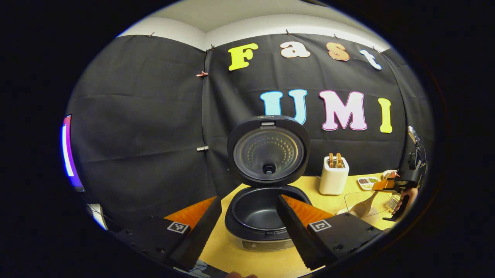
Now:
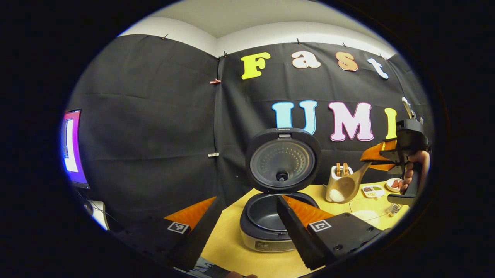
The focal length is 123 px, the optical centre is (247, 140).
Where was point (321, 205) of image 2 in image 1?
[314, 200]
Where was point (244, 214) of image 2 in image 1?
[230, 212]
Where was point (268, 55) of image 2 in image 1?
[256, 46]
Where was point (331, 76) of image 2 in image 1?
[322, 65]
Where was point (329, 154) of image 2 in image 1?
[321, 144]
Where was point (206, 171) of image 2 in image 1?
[196, 166]
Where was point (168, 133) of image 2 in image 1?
[155, 129]
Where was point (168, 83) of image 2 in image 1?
[154, 79]
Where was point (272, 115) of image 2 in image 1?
[260, 105]
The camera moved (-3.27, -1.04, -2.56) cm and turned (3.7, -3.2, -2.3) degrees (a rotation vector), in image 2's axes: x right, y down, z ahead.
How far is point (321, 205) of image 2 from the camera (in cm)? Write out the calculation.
Match in image 1: (314, 200)
Lens distortion: too large to triangulate
Depth: about 47.0 cm
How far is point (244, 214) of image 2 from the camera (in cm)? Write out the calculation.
Match in image 1: (230, 212)
Lens distortion: too large to triangulate
Depth: about 28.8 cm
